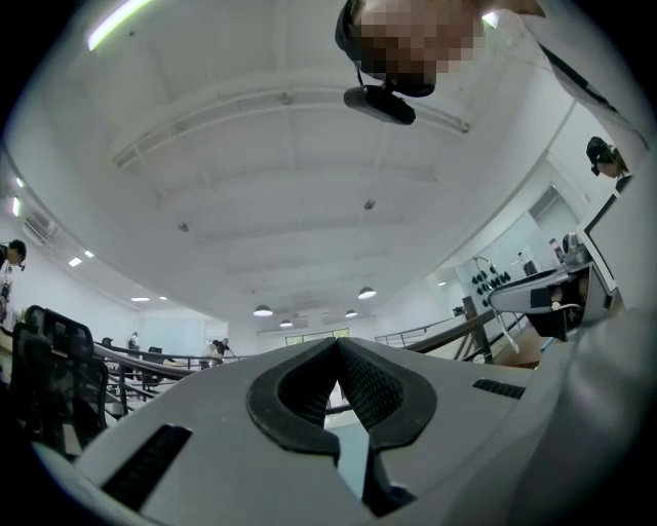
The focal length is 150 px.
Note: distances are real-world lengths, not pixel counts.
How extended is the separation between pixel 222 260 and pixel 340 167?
3702mm

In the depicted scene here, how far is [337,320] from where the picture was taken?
7.037 m

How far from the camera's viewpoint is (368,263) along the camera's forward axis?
16.349 feet

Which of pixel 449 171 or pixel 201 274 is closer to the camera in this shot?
pixel 449 171

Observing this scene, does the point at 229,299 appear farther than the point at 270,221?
Yes

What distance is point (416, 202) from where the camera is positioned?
3232mm

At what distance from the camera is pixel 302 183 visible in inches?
96.11

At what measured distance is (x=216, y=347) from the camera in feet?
11.936

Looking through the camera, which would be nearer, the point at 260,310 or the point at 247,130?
the point at 247,130

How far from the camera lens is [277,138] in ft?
5.711

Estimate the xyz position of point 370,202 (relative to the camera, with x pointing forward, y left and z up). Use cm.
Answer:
(224.6, -54.8, 89.0)

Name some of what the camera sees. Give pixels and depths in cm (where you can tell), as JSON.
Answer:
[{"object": "strip light", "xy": [117, 21]}, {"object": "round ceiling lamps", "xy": [264, 311], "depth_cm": 376.9}]

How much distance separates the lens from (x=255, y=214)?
2.783 metres

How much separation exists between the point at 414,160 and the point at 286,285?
491.0 centimetres

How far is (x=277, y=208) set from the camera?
9.141ft

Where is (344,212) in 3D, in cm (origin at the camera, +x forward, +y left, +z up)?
(319.8, -22.1, 104.4)

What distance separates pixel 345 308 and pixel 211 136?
712.2 cm

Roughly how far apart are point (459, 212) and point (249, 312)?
289.29 inches
